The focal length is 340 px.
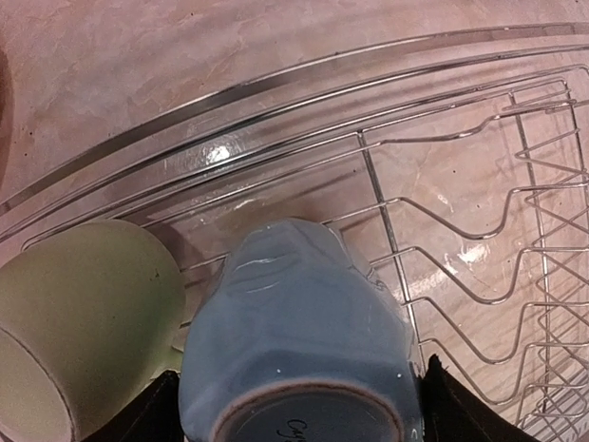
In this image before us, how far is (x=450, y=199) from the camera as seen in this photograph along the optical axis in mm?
204

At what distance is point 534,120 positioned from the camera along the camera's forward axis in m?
0.20

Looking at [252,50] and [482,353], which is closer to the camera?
[252,50]

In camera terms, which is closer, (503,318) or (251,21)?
(251,21)

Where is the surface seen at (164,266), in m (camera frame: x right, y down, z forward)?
(-0.062, 0.022, 0.153)

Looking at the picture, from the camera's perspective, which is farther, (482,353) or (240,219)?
(482,353)

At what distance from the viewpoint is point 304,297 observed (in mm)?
87

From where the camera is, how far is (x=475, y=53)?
0.633 feet

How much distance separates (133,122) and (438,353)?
0.26 meters

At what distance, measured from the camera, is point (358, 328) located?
0.08 meters

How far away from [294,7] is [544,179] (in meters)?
0.22

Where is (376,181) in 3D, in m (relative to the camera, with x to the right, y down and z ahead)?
(0.050, -0.024, 0.200)

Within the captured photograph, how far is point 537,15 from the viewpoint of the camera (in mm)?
191

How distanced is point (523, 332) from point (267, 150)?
0.25m

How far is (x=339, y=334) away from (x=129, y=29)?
0.718ft

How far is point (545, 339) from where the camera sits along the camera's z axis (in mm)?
226

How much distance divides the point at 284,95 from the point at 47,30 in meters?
0.19

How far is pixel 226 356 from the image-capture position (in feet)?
0.24

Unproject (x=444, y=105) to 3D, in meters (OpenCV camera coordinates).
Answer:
(0.098, -0.075, 0.196)

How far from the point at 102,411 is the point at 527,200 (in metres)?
0.28

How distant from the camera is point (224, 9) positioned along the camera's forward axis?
18.1cm
